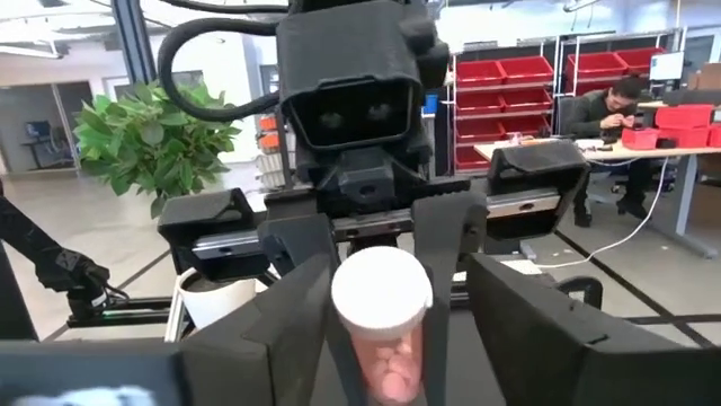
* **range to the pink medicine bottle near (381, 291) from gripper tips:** 1.3 cm
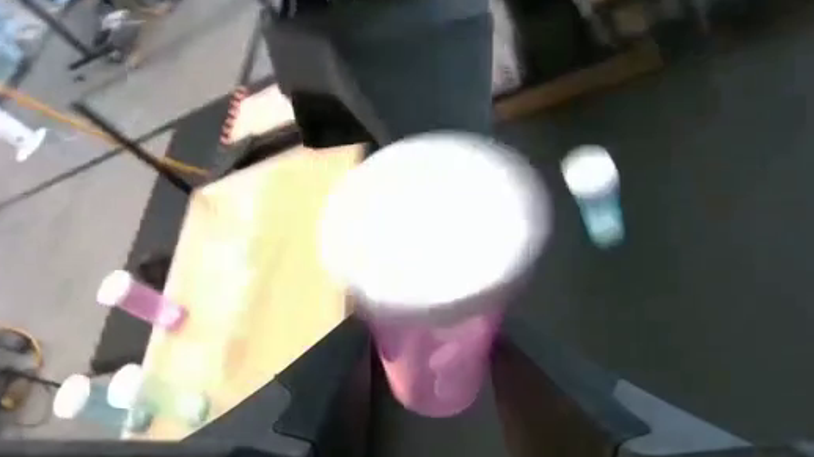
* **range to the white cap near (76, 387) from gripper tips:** 31.8 cm
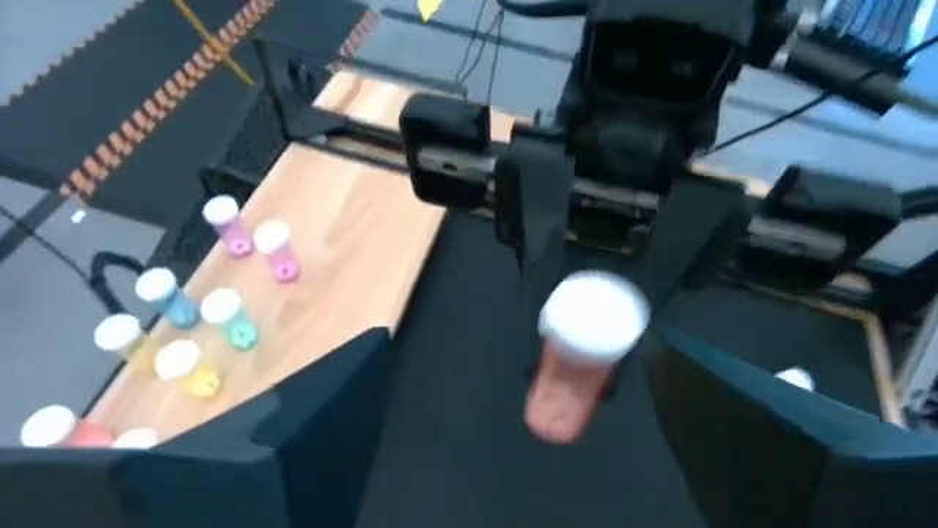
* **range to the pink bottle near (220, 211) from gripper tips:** 37.8 cm
